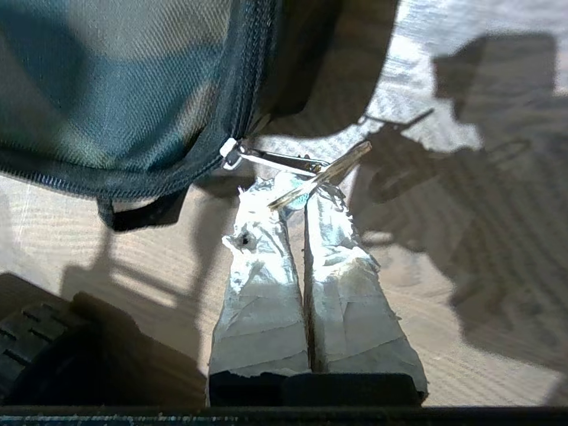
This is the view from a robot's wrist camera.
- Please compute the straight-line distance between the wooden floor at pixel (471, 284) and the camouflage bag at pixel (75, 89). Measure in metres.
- I get 0.271 metres.
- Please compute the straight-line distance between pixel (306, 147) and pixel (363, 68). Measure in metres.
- I get 0.064 metres.
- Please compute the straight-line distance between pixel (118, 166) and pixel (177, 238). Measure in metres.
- I get 0.220 metres.
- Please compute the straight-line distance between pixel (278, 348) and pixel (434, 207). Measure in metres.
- I get 0.220 metres.
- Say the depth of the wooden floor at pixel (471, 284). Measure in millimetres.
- It's 279 millimetres away.
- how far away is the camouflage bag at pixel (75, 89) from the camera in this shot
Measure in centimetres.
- The depth is 12.1 centimetres.
